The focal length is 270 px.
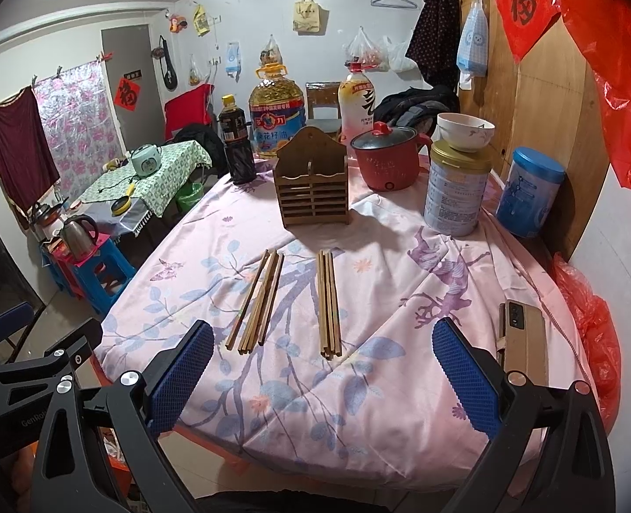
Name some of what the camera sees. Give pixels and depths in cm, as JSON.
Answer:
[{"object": "brown slatted wooden utensil holder", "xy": [314, 184], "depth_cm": 51.6}, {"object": "large yellow oil jug", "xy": [277, 116], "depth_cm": 69.7}, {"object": "pink floral cloth", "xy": [375, 381], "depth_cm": 31.2}]

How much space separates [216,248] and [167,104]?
306.0 centimetres

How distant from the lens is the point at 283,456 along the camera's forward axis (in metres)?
0.259

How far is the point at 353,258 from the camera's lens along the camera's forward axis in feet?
1.613

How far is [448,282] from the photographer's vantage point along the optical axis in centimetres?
42.6

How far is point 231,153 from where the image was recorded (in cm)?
71.5

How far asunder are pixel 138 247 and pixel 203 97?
178.1cm

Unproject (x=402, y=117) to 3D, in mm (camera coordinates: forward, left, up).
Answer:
(1078, -401, 642)

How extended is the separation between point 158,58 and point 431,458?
3825 millimetres

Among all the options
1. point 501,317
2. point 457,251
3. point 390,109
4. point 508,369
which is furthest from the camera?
point 390,109

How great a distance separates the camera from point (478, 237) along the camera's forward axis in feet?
1.589

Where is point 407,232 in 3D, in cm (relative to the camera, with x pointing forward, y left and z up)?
(53.6, -19.0, 4.9)

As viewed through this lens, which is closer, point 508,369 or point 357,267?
point 508,369

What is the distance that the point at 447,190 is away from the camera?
0.466 m

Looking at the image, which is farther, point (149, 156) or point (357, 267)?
point (149, 156)

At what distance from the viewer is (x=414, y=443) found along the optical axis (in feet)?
0.787

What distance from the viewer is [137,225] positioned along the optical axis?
1438 mm

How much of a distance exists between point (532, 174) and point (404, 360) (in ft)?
1.435
